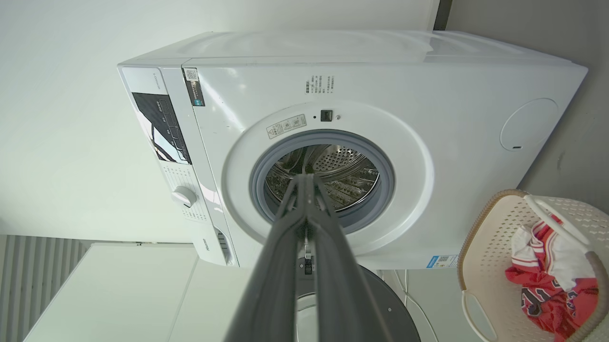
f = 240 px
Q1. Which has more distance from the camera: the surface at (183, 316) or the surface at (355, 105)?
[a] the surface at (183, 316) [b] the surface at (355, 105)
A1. a

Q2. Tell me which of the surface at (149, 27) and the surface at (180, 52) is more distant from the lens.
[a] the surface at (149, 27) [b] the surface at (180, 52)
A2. a

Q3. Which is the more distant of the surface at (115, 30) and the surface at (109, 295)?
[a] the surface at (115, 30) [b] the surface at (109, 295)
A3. b

